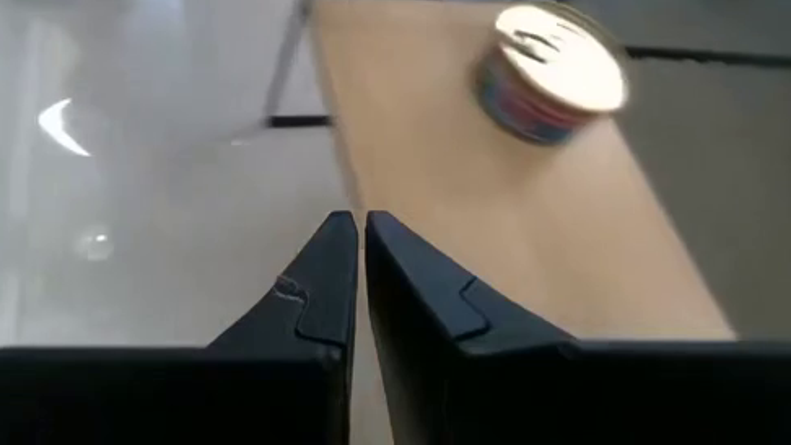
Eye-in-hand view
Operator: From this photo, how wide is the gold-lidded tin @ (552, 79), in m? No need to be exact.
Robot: about 0.08 meters
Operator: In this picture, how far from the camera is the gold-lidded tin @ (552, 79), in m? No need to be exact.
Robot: about 0.29 meters
